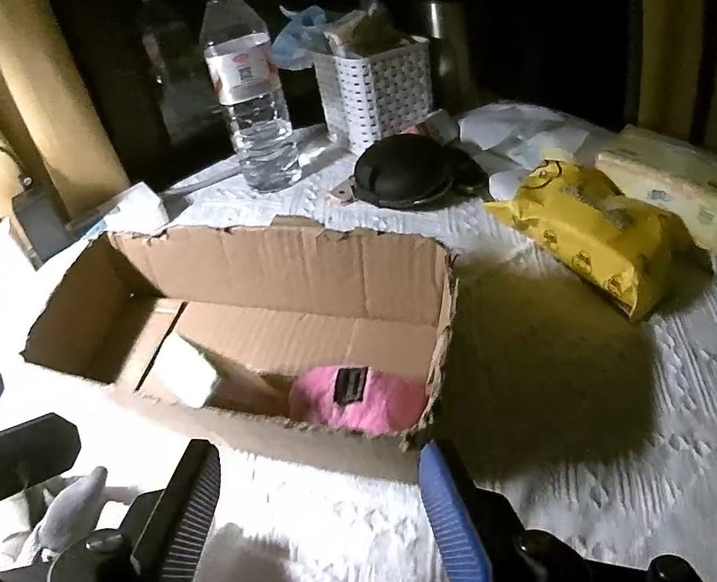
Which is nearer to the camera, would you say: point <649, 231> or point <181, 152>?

Between point <649, 231> and point <181, 152>, the lens is nearest to point <649, 231>.

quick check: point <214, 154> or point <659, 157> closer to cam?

Between point <214, 154> and point <659, 157>, the one more in the foreground is point <659, 157>.

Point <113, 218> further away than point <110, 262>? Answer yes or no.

yes

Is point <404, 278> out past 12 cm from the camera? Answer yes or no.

yes

